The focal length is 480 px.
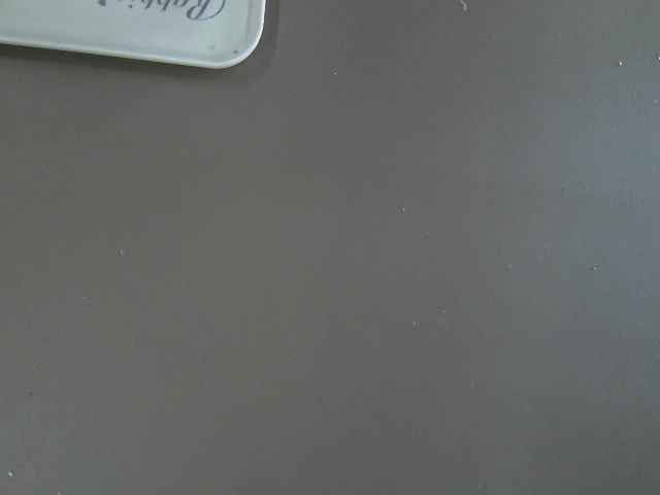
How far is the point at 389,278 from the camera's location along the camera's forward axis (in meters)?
0.368

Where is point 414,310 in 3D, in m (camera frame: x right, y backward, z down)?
(0.065, -0.371, 0.047)

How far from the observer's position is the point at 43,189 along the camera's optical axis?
1.121ft

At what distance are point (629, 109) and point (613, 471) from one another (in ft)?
0.965

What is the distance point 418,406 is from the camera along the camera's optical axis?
374 millimetres

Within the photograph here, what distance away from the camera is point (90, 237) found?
1.135 feet

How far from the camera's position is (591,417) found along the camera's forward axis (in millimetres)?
388

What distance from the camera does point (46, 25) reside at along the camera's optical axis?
33.4 centimetres

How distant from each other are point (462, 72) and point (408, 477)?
0.317 meters

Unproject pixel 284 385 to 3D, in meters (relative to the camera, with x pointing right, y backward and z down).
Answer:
(-0.035, -0.363, 0.102)

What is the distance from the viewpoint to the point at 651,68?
0.381m

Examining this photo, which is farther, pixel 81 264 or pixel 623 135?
pixel 623 135

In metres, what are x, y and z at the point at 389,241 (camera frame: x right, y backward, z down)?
(0.045, -0.367, -0.007)

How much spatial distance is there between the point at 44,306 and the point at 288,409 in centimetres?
19.2

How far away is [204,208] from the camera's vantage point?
13.89 inches

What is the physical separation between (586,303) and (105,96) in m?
0.399

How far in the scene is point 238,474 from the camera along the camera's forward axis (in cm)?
36.3

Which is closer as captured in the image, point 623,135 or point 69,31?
point 69,31

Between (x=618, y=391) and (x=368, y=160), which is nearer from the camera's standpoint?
(x=368, y=160)

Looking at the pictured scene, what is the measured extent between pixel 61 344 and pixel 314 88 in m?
0.263

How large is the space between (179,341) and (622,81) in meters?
0.399
